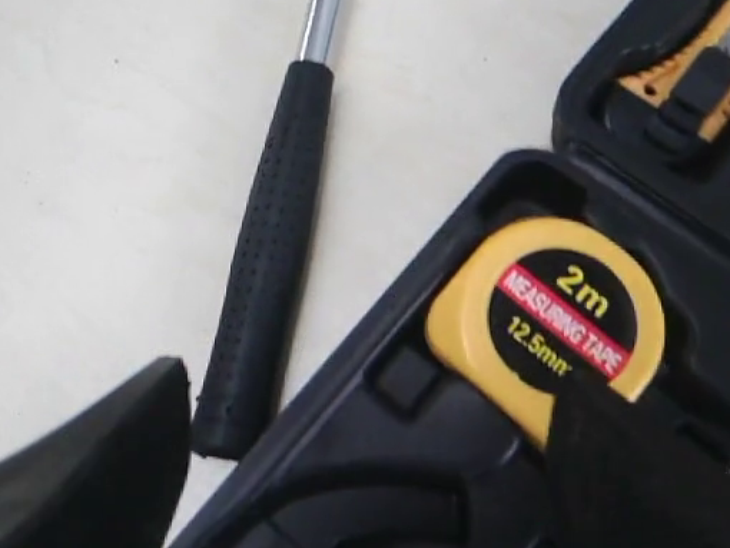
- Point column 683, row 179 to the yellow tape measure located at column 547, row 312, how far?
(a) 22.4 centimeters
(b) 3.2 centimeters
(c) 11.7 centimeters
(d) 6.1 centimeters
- (d)
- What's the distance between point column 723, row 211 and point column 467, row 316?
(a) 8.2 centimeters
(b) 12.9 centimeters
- (a)
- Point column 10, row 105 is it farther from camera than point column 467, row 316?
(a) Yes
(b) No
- (a)
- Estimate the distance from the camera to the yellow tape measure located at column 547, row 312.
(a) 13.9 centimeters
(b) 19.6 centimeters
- (b)
